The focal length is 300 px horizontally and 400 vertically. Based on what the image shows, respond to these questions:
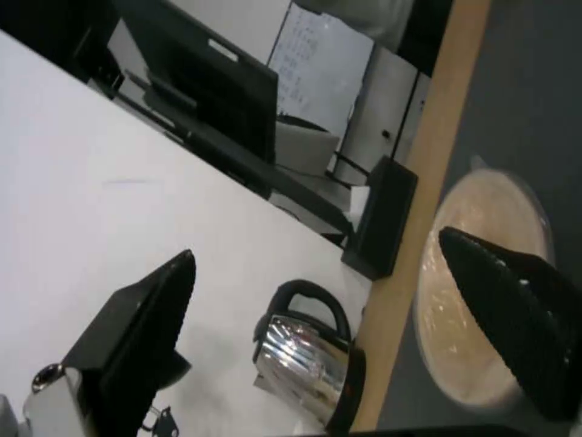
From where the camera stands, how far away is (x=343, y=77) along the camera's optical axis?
286.2cm

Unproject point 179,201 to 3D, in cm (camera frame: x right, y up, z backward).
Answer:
(-28.9, 3.8, -76.2)

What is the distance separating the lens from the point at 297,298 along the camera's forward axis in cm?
73.4

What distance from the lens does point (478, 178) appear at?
0.33 m

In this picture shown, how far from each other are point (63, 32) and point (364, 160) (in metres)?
2.94

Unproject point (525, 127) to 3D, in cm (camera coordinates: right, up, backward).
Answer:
(30.9, 9.3, -38.4)

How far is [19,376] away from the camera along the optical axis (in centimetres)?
68.6

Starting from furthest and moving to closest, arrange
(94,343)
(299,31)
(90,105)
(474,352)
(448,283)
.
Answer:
1. (299,31)
2. (90,105)
3. (448,283)
4. (474,352)
5. (94,343)

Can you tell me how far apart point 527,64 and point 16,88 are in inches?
44.86

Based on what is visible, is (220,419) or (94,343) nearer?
(94,343)

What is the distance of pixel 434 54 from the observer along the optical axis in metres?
1.21

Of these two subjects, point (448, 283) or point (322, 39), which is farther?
point (322, 39)

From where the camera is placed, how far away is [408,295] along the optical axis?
1.785ft

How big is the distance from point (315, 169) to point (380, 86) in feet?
4.94

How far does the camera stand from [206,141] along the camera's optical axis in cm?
91.2

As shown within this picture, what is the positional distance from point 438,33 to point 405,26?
12.7cm

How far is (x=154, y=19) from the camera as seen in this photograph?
79.5 cm

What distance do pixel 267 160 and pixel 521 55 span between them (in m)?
0.73

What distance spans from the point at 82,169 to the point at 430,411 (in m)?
0.87

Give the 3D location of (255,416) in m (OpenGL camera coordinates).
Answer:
(-0.085, -0.352, -0.705)

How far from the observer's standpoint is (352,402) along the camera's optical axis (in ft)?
1.91

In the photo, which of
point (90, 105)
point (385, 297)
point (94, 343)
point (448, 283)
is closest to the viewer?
point (94, 343)
